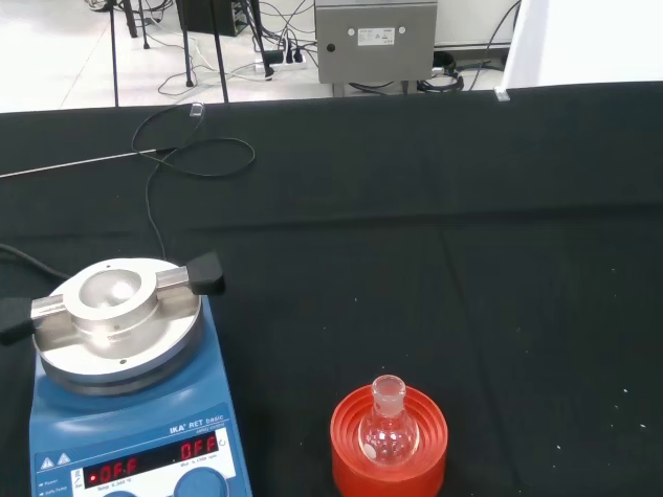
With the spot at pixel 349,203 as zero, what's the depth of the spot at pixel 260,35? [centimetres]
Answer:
197
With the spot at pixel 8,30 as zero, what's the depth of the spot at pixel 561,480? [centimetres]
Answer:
-264
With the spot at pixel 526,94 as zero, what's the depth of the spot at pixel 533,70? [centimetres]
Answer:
90
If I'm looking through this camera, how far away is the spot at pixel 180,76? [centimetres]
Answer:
277
